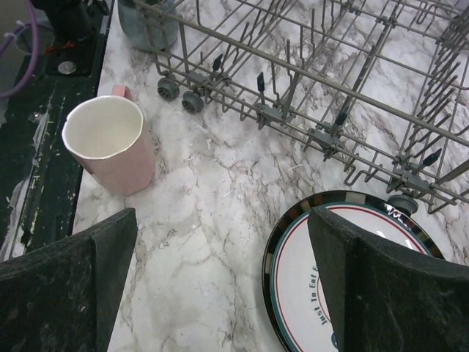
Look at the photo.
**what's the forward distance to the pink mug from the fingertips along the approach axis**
0.178 metres.

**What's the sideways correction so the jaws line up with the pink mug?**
Left: 0.144 metres.

